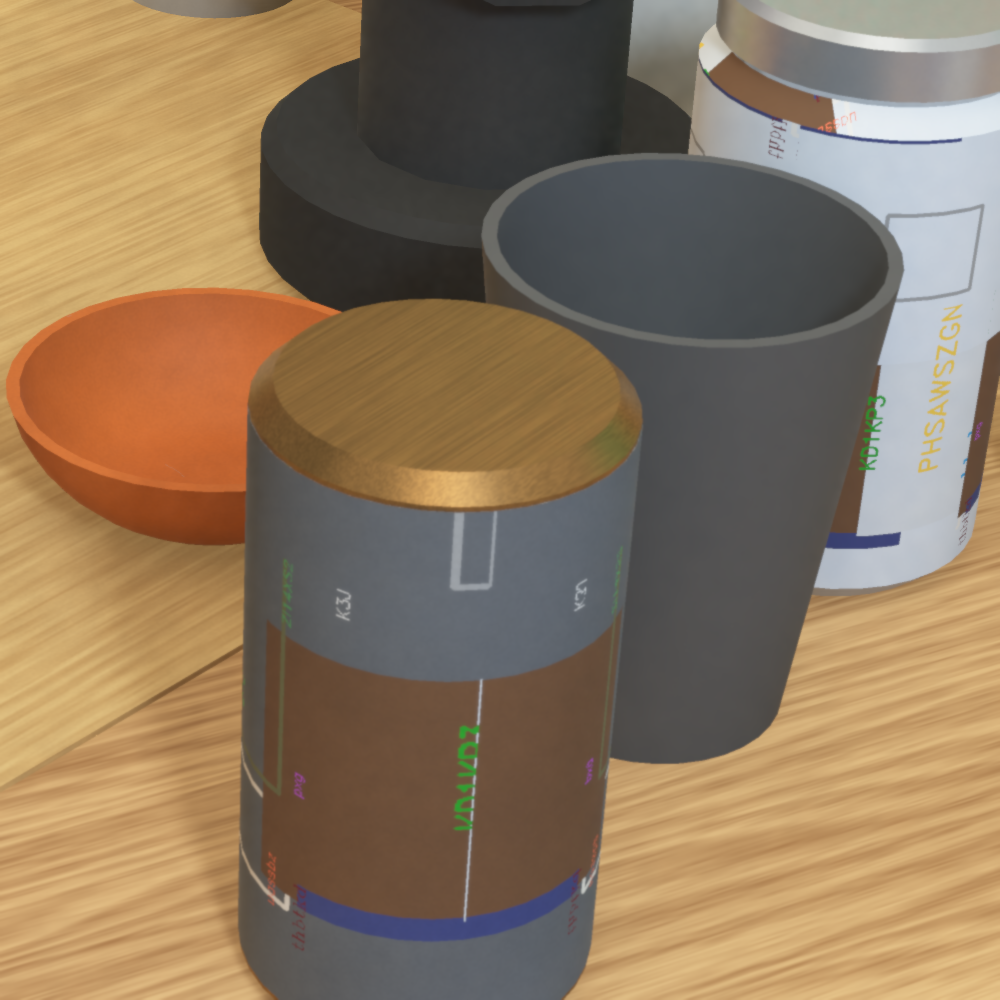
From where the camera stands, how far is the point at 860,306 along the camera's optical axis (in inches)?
23.74

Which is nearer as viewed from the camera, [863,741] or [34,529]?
[863,741]

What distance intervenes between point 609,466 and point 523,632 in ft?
0.101

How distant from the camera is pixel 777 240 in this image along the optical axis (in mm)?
621

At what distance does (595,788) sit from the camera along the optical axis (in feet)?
1.733

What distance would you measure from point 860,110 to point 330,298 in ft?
0.632

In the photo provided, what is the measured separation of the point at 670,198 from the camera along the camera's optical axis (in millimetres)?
623

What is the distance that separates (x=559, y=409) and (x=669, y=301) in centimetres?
14.3

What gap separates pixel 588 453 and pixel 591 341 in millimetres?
76

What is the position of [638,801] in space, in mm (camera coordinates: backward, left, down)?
(-607, -28, 61)

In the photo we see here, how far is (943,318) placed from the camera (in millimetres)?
636

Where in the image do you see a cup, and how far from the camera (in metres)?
(710, 406), 0.561 metres

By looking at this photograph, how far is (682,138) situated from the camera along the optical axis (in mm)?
791

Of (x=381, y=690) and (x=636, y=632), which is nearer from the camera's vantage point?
(x=381, y=690)

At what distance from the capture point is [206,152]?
33.34 inches

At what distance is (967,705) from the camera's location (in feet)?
2.108

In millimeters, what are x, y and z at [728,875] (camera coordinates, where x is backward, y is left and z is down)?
(-589, -45, 74)
